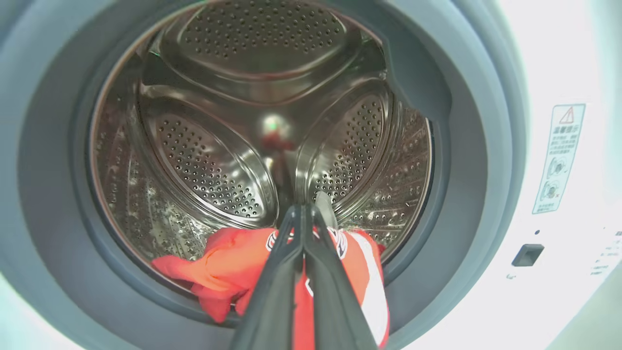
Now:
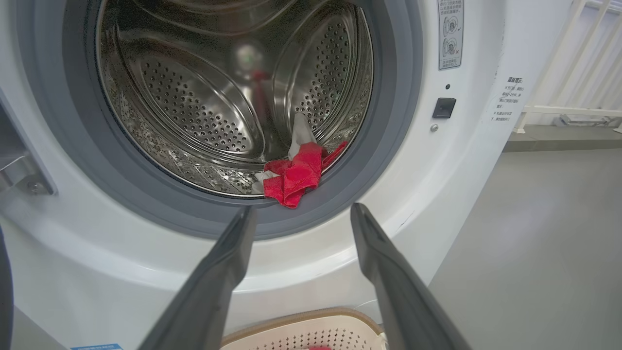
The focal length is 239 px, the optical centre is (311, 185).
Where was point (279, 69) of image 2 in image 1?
[307, 141]
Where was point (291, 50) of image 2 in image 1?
[321, 123]
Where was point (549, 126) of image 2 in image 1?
hidden
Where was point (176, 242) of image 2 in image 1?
out of view
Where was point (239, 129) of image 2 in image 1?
[253, 195]
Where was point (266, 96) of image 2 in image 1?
[287, 166]
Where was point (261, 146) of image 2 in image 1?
[274, 214]
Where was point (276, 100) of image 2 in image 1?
[298, 172]
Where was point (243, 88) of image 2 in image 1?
[263, 156]
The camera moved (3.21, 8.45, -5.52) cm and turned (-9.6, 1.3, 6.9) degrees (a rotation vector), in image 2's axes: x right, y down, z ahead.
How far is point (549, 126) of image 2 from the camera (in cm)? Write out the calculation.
Match in image 1: hidden, so can't triangulate
Depth ≈ 142.7 cm
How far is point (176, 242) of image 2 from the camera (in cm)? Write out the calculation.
Match in image 1: out of view, so can't triangulate
Depth ≈ 26.6 cm
